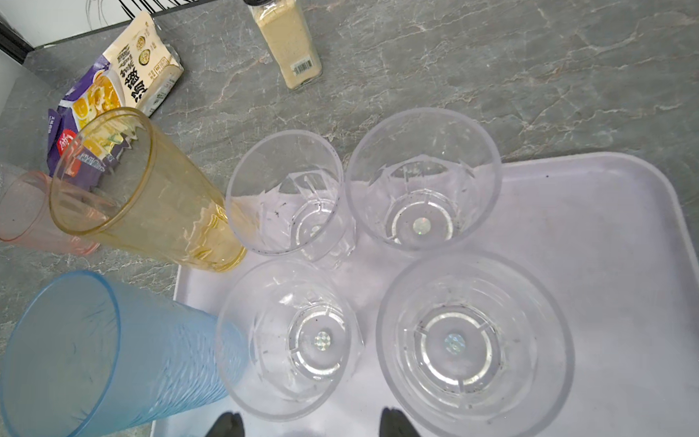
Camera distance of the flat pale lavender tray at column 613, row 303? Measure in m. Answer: 0.231 m.
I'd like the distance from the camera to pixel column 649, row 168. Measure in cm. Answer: 24.5 cm.
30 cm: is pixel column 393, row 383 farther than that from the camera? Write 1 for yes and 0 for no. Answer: 0
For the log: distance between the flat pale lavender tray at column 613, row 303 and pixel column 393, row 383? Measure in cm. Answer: 16.3 cm.
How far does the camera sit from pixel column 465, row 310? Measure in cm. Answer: 24.8 cm.
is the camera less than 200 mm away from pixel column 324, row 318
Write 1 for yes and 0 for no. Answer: 0
